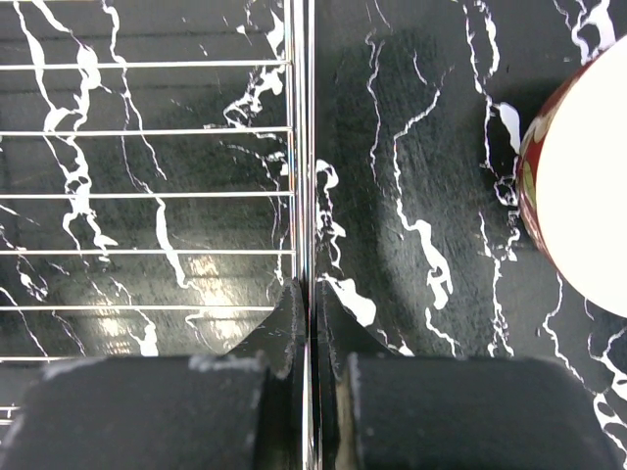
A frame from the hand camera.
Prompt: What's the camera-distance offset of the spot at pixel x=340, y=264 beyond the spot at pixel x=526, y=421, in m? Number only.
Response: 0.189

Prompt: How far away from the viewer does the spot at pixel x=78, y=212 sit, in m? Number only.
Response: 0.220

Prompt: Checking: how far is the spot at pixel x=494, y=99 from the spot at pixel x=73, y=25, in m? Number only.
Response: 0.223

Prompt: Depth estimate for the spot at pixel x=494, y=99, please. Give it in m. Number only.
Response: 0.197

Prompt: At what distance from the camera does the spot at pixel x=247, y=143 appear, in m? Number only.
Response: 0.207

